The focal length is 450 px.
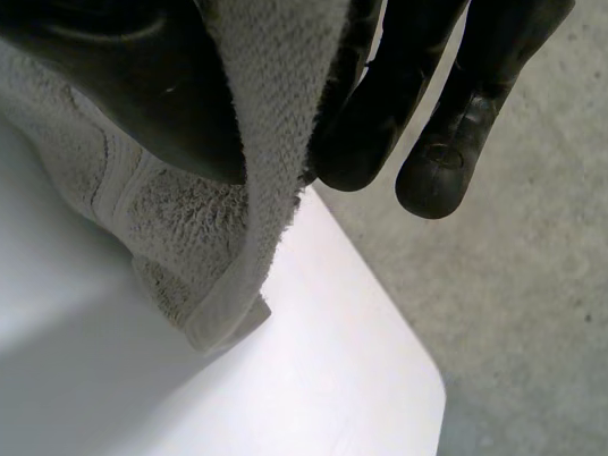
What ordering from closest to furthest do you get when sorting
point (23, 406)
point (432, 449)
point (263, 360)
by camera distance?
point (23, 406)
point (263, 360)
point (432, 449)

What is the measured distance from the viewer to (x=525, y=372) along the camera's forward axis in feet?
2.045

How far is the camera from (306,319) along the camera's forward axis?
18.51 inches

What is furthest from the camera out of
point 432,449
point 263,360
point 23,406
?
point 432,449

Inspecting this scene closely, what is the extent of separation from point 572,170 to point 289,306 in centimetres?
37.8

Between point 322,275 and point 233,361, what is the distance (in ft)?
0.718

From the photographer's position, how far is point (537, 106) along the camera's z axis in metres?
0.541

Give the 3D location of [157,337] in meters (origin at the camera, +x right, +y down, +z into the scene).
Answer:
(-0.105, 0.079, 0.318)

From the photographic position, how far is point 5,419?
0.222 m

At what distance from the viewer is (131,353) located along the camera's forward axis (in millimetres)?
296

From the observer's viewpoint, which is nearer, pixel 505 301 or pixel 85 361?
pixel 85 361

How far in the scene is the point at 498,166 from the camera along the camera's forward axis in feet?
1.882

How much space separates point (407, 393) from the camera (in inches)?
21.97

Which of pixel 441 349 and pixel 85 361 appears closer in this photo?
pixel 85 361

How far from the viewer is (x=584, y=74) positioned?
0.515m

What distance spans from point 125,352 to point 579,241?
21.01 inches

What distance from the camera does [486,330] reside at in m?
0.631

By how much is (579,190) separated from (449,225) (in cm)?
15.7

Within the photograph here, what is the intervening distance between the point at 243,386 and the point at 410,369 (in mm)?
316

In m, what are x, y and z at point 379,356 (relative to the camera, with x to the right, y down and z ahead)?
(0.092, 0.157, 0.549)

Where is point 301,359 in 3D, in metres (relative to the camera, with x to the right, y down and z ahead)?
(-0.003, 0.124, 0.425)

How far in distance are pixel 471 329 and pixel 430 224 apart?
0.530 feet

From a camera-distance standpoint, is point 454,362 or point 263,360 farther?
point 454,362
